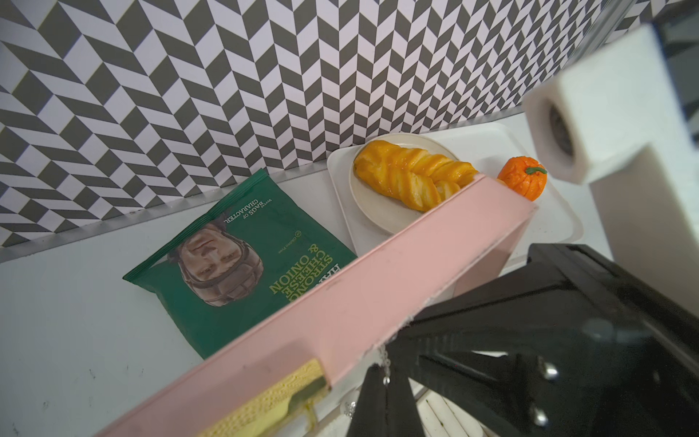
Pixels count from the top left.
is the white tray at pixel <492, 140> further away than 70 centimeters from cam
no

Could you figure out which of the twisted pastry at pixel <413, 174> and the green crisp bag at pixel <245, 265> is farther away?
twisted pastry

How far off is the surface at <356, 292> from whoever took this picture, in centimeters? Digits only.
9

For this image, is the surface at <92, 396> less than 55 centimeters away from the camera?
yes

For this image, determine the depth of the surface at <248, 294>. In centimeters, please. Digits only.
29

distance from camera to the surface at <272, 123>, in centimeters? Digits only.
34

